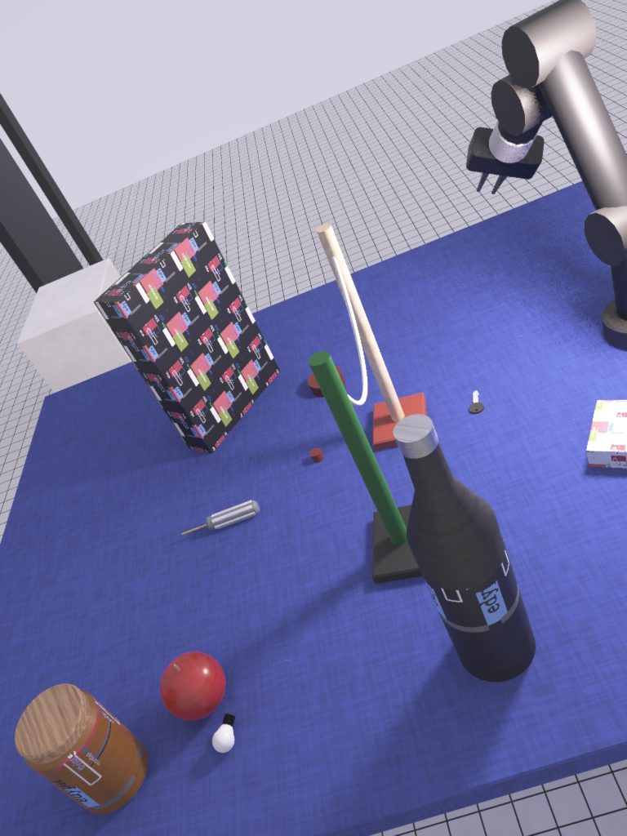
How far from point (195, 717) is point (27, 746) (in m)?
0.163

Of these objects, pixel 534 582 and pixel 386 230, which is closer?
pixel 534 582

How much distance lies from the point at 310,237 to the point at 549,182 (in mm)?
1037

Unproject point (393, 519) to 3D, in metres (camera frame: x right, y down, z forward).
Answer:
(0.088, 0.113, 0.813)

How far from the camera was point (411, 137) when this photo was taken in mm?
3757

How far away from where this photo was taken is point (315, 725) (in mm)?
728

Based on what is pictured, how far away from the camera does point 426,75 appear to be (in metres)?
4.406

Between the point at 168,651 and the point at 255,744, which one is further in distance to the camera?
the point at 168,651

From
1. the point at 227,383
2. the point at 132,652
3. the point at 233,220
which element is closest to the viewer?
the point at 132,652

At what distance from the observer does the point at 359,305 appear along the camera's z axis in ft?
2.915

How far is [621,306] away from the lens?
94.5 centimetres

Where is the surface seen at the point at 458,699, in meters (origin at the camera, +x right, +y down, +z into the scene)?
(0.138, 0.267, 0.694)

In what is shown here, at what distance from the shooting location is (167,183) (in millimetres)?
4689

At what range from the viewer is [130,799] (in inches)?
29.18

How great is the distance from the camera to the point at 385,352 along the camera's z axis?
1158mm

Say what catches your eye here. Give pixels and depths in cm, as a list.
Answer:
- bottle (464, 561): 58.0 cm
- box (190, 335): 106.2 cm

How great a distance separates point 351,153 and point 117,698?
3544 millimetres

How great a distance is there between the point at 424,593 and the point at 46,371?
134.5cm
